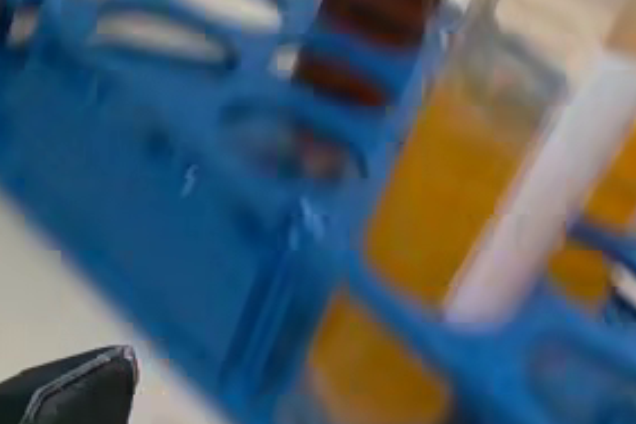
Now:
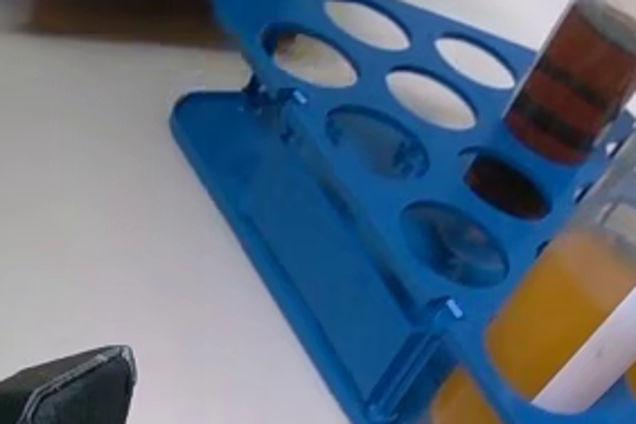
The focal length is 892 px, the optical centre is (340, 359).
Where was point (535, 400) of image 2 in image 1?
[449, 313]
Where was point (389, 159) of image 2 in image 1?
[189, 64]
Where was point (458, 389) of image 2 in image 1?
[340, 323]
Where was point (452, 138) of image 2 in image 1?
[261, 39]
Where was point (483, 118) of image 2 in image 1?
[295, 12]
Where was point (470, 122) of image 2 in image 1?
[278, 35]
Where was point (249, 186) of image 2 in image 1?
[17, 134]
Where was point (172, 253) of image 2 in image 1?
out of view
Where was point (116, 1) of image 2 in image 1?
out of view
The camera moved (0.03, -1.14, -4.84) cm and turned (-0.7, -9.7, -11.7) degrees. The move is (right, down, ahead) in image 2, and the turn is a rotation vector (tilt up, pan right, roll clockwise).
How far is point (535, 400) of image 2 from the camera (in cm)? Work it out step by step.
Match in image 1: (449, 313)
Lens distortion: small
With the camera's turn undone = (449, 313) rotated by (0.7, 9.7, 11.7) degrees = (615, 340)
Disparity in x = 615 - 535 = 80 px
Pixels from centre = 615 - 340 = 275 px
Depth = (focal length × move right - pixels from centre × move ahead) / disparity = (892 × 0.03 - 275 × (-4.84)) / 80 = (26.76 - (-1331)) / 80 = 1357.76 / 80 = 17.0 cm
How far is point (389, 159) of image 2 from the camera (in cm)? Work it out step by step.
Match in image 1: (189, 64)
Lens distortion: small
With the camera's turn undone = (189, 64) rotated by (0.7, 9.7, 11.7) degrees = (404, 45)
Disparity in y = 45 - 159 = -114 px
Pixels from centre = 45 - 359 = -314 px
Depth = (focal length × move down - pixels from centre × move ahead) / disparity = (892 × (-1.14) - (-314) × (-4.84)) / (-114) = (-1016.88 - 1519.76) / (-114) = -2536.64 / (-114) = 22.3 cm
